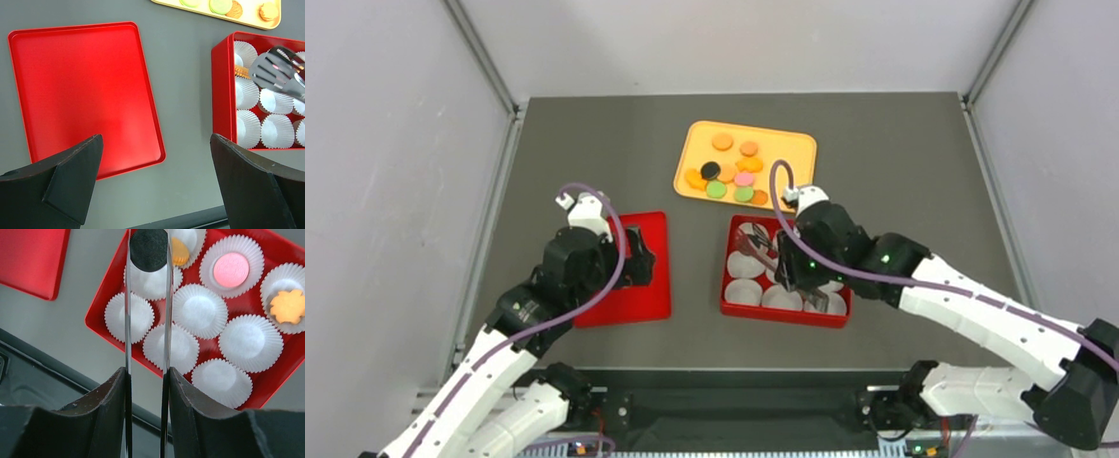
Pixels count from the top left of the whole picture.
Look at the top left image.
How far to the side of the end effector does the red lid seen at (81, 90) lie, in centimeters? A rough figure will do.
Left 12 centimetres.
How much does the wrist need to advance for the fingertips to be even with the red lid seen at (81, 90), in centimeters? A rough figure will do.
About 14 centimetres.
